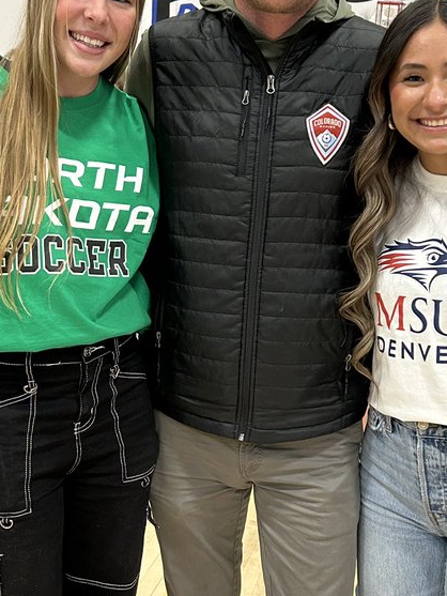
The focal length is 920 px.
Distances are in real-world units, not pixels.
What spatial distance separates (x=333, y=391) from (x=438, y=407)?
0.21 meters

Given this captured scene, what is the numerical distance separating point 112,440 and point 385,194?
0.63 m

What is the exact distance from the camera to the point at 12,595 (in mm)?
1530

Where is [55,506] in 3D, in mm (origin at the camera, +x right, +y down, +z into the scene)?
(-285, 354, 1566)

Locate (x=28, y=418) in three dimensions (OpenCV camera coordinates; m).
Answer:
(-0.32, 0.20, 1.52)

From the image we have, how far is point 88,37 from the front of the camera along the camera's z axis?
150 cm

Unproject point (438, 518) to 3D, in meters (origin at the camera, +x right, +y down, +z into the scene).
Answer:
(0.36, 0.37, 1.55)

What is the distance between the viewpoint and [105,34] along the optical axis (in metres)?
1.51

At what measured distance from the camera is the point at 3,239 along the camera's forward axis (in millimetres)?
1467

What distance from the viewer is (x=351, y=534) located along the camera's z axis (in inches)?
65.9

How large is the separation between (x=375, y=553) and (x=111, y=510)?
47 cm

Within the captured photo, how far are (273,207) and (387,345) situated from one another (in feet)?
1.01

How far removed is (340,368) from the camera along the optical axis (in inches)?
64.9

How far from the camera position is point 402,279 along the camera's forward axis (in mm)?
1522

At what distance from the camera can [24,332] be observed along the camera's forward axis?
1490 millimetres

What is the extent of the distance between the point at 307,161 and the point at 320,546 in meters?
0.69

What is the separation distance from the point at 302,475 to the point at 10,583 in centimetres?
53

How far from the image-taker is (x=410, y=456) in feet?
5.09
